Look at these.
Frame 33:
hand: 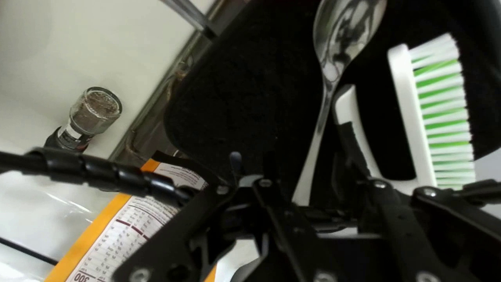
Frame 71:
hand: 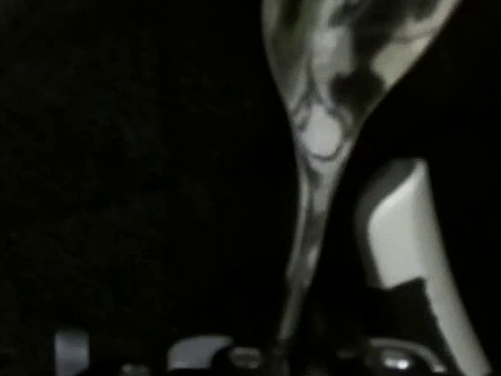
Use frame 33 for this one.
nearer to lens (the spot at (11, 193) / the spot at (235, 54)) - The spot at (235, 54).
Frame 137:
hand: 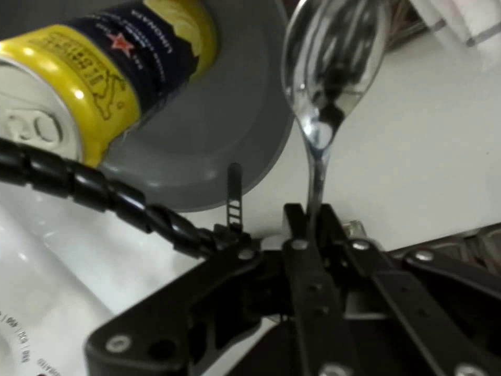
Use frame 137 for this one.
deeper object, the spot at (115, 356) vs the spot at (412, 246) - The spot at (412, 246).
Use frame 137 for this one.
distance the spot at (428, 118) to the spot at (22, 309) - 319 mm.
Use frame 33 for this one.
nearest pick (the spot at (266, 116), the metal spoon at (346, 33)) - The metal spoon at (346, 33).
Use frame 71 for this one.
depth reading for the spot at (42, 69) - 132 mm.
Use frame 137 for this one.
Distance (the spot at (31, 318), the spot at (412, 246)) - 315 mm.
